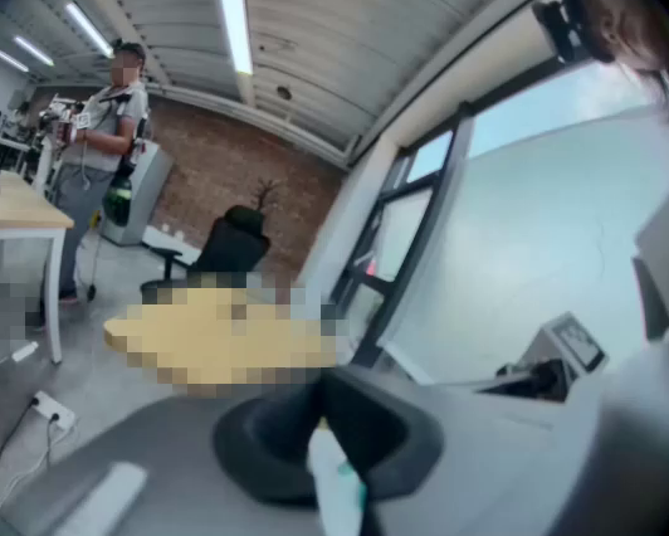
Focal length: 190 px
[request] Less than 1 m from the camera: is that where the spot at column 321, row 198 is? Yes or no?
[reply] no
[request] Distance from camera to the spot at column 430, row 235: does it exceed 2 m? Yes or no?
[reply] no
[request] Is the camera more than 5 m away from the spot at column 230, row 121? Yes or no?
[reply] no
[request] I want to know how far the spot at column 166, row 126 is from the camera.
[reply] ~2.05 m
